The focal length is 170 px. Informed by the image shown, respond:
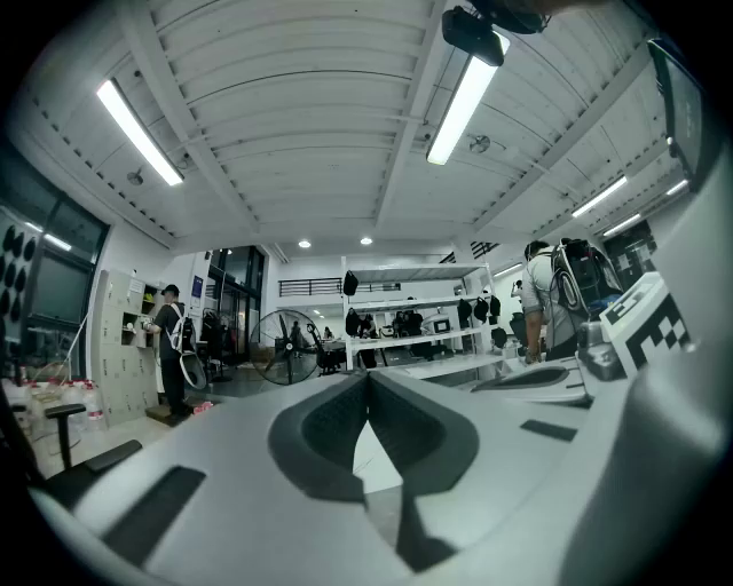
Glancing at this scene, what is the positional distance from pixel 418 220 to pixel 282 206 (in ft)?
7.096

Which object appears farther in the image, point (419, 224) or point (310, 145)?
point (419, 224)

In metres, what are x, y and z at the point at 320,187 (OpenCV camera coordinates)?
(-0.566, -1.265, 1.923)

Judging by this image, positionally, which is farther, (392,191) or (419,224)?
(419,224)

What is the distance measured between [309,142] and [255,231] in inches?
63.57

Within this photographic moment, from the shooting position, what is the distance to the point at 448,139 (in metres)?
1.076

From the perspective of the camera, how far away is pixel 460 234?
112.84 inches

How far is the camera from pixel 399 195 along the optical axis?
2196 millimetres

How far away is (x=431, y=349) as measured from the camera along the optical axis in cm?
298.7

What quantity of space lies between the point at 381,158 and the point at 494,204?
2.075m

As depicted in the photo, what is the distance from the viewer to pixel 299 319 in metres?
1.836

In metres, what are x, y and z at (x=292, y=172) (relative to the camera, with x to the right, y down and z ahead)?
(-0.819, -1.311, 1.635)

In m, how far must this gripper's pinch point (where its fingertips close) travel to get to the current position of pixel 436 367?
2.149

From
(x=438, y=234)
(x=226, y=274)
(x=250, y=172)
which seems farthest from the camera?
(x=226, y=274)

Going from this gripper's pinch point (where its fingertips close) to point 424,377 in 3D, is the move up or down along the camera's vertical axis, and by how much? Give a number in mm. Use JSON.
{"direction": "down", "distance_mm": 871}

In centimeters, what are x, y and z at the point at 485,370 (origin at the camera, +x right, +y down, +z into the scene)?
(183.6, 125.5, 222.1)

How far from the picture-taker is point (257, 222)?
2328mm

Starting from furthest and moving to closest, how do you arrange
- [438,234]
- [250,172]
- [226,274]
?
[226,274], [438,234], [250,172]

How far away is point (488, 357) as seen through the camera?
191.6cm

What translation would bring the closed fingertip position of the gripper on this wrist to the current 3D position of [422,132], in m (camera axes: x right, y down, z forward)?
(0.540, -1.593, 1.191)

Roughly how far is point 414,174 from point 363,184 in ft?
2.082

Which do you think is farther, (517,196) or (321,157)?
(517,196)

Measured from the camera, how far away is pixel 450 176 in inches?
73.20

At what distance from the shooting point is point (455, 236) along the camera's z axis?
9.438 ft

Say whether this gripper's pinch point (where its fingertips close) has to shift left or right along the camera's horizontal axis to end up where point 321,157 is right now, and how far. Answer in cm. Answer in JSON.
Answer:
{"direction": "left", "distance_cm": 47.1}

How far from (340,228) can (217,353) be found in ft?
13.082

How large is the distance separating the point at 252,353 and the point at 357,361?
5.408 feet
